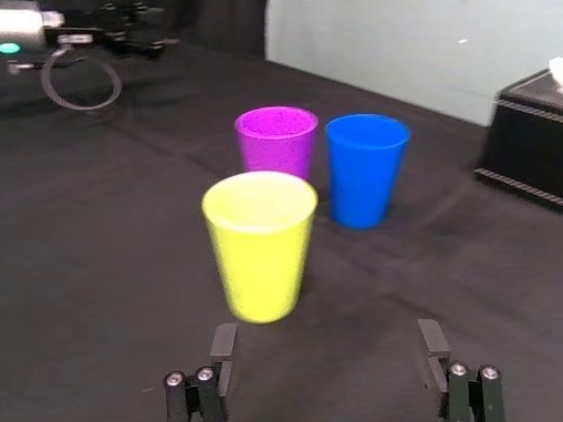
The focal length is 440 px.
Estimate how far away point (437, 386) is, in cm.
15.0
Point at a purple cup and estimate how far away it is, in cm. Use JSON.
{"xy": [275, 142], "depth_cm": 33.1}
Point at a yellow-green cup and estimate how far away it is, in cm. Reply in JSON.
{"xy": [260, 245], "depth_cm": 23.6}
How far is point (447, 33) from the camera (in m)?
0.821
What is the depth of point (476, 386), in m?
0.148
